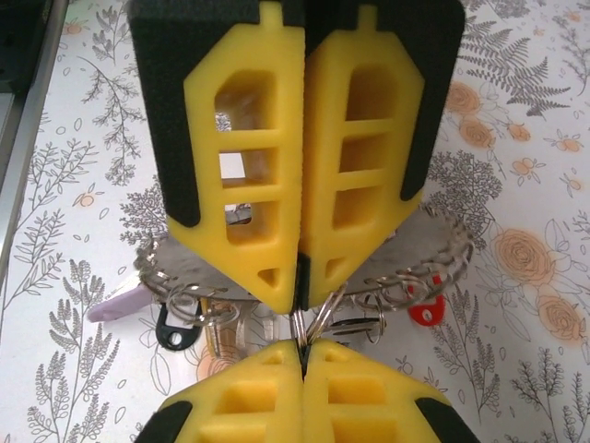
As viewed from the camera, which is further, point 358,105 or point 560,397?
point 560,397

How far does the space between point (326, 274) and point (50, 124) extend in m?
0.248

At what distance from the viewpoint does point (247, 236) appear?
0.077 m

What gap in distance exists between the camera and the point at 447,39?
6.6cm

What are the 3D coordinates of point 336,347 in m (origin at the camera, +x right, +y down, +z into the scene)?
(0.009, 0.029, 0.083)

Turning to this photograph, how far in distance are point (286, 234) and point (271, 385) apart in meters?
0.030

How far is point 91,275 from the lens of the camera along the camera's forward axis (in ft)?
0.643

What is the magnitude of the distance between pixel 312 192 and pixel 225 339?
0.456ft

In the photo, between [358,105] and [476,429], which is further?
[476,429]

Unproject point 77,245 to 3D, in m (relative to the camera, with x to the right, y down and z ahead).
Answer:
(-0.125, 0.014, 0.203)

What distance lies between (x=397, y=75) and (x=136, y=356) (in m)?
0.177

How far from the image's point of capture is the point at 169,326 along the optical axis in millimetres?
186

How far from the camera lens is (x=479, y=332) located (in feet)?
0.675

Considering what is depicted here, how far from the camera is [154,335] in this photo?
0.185m

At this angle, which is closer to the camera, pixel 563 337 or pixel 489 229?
pixel 563 337

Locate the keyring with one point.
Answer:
(185, 271)

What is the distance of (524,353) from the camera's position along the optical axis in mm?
203

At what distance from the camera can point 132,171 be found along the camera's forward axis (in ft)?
0.759
